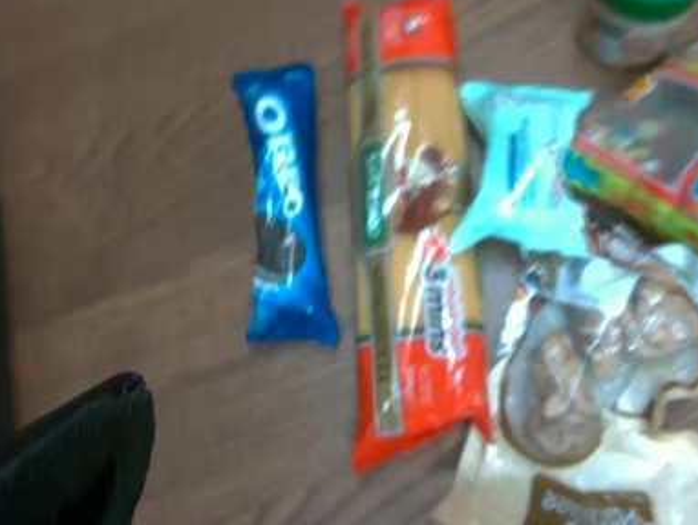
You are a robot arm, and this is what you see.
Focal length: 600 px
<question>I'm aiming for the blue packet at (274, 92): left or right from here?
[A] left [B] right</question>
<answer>[A] left</answer>
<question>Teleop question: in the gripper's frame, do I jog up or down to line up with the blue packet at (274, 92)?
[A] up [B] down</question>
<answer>[B] down</answer>
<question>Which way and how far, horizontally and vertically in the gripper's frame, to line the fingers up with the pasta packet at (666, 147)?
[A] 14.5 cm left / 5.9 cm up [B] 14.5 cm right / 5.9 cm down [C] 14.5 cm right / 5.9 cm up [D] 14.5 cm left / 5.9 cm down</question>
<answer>[B] 14.5 cm right / 5.9 cm down</answer>
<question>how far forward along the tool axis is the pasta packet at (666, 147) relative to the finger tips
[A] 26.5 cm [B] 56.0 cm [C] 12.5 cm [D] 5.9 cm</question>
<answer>[A] 26.5 cm</answer>
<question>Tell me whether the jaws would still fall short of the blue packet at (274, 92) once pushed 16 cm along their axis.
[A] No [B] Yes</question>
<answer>[B] Yes</answer>
